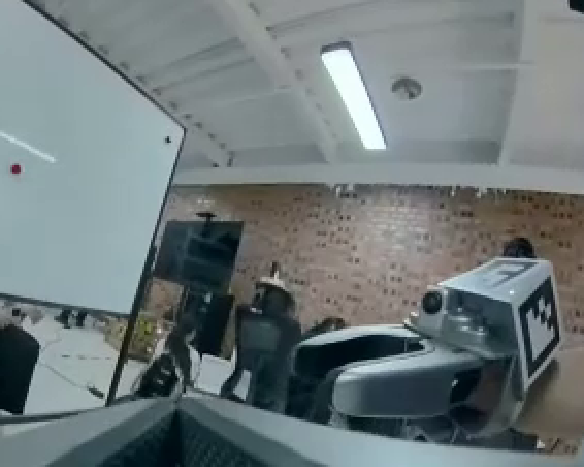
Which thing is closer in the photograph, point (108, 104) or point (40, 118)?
point (40, 118)

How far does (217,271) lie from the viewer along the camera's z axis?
346.7 centimetres

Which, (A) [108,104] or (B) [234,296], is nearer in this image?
(A) [108,104]

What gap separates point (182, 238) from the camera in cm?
376.2

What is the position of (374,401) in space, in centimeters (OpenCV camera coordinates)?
(5.5, 10.2, 18.7)

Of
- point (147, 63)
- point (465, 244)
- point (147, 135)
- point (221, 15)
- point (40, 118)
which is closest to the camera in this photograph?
point (40, 118)

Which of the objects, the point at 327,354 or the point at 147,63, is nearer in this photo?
the point at 327,354

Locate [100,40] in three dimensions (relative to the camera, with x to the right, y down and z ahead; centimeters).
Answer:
(-185.9, -209.9, 252.8)

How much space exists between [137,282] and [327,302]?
2720 millimetres

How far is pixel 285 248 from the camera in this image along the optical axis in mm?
4110

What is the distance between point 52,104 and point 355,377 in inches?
47.56

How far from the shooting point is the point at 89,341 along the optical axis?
347.5 centimetres

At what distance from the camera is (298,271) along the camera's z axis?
396.7cm

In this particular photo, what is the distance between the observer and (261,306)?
6.510ft

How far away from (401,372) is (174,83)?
3.89 metres

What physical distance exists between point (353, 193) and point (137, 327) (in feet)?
10.96

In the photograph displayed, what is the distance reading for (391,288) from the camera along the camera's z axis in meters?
3.54

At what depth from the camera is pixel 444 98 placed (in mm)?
3077

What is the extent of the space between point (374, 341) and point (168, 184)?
1416 mm

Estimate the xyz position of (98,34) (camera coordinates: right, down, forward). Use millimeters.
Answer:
(-1833, -2121, 2446)

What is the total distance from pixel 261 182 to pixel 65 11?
3274mm

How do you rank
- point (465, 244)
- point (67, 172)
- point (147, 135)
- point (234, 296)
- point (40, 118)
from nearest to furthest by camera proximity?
point (40, 118), point (67, 172), point (147, 135), point (465, 244), point (234, 296)

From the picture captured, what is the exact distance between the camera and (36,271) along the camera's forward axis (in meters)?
0.83
